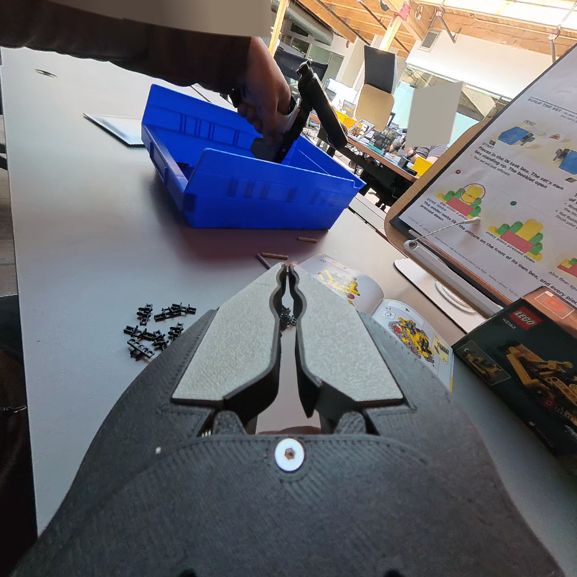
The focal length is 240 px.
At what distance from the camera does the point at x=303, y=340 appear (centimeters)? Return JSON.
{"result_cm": 8.3}
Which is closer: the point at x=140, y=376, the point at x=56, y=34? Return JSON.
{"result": "point at x=140, y=376"}
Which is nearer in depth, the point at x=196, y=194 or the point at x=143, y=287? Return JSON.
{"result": "point at x=143, y=287"}
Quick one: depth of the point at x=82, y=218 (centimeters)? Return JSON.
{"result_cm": 25.2}
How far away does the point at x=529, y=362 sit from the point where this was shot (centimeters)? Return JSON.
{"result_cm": 25.8}
